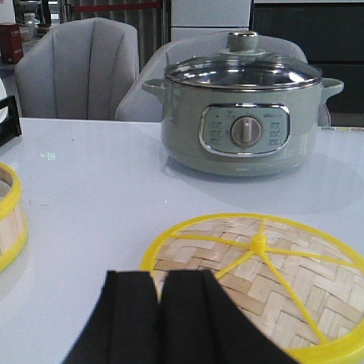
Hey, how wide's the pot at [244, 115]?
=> The pot at [244, 115] measures 24.6 cm across.
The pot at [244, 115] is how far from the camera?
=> The pot at [244, 115] has a depth from the camera of 54.3 cm.
